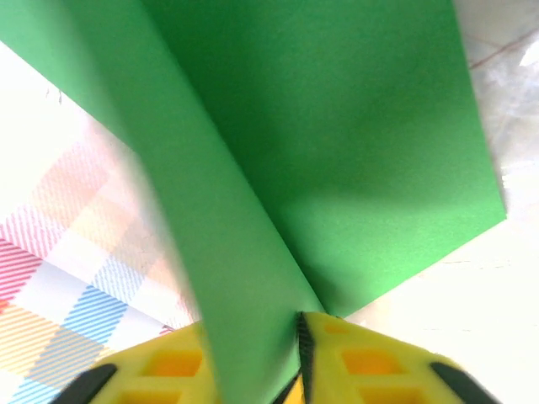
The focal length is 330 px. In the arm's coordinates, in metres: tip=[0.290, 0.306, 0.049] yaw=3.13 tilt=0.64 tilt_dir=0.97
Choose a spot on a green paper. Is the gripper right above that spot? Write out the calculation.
Green paper: at (339, 103)
Spot straight below the gripper: (291, 273)
Gap right in the picture ≈ 0.000 m
Gap up in the picture ≈ 0.051 m
Picture right, in the arm's axes = (cos(yaw), sin(yaw)) = (cos(3.13), sin(3.13)) = (-1.000, 0.012)
Picture up, in the arm's axes = (-sin(yaw), cos(yaw)) = (-0.012, -1.000)
Move = gap right × picture right + gap up × picture up = 0.000 × (-1.000, 0.012) + 0.051 × (-0.012, -1.000) = (-0.001, -0.051) m
Target = tip + move = (0.290, 0.306) + (-0.001, -0.051) = (0.289, 0.255) m
Length of the move = √((-0.001)² + (-0.051)²) = 0.051 m
Lined up (within 0.02 m)? 0.051 ≥ 0.02, so no
